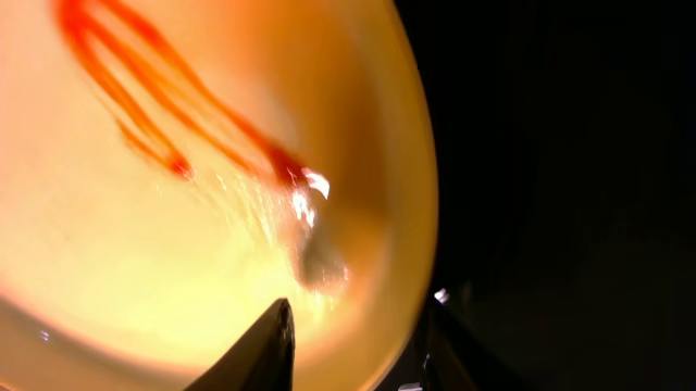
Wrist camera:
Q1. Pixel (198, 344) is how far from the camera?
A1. Roughly 12.0cm.

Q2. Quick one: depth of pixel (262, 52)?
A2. About 8.4cm.

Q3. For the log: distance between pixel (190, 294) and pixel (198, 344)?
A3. Straight line: 2.0cm.

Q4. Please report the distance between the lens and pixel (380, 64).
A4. I'd say 8.1cm.

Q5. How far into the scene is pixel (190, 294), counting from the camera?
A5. About 11.3cm.

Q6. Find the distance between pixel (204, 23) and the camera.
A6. The camera is 8.3cm from pixel (204, 23).

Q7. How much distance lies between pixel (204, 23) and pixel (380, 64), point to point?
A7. ~4.3cm

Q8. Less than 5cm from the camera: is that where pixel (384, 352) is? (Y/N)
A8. N.

